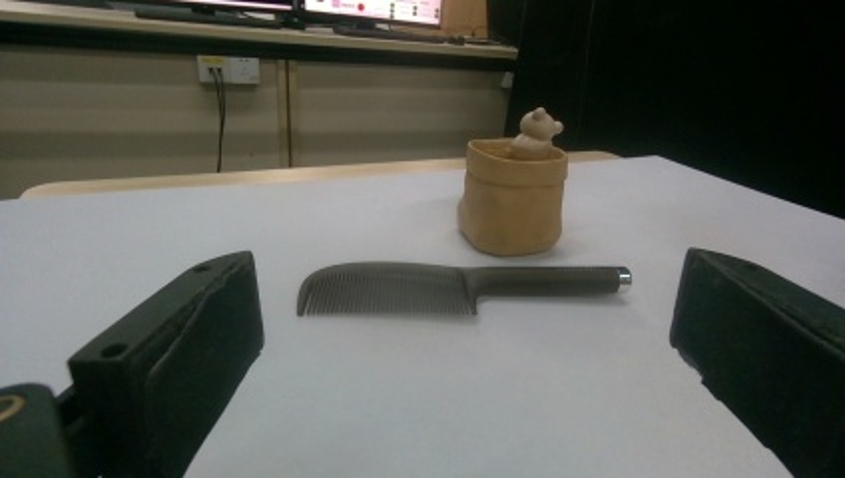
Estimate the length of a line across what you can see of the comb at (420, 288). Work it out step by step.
Actual size ≈ 21.7 cm
Endpoints: (299, 290), (628, 286)
Size in the image = √((628 - 299)² + (290 - 286)²) = 329 px
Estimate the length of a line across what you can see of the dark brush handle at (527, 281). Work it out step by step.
Actual size ≈ 11.3 cm
Endpoints: (467, 284), (630, 277)
Size in the image = √((630 - 467)² + (284 - 277)²) = 163 px
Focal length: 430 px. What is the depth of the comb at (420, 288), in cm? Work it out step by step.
Depth = focal length × actual size / size in the image = 430 × 21.7 / 329 = 28.4 cm
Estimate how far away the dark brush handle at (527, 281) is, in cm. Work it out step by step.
Depth = focal length × actual size / size in the image = 430 × 11.3 / 163 = 29.8 cm
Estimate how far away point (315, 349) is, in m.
0.228
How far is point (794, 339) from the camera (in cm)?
6.3
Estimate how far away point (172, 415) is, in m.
0.063
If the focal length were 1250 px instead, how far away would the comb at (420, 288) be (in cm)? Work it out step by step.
Depth = focal length × actual size / size in the image = 1250 × 21.7 / 329 = 82.4 cm
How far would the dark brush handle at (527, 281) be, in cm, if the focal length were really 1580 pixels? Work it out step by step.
Depth = focal length × actual size / size in the image = 1580 × 11.3 / 163 = 109.5 cm
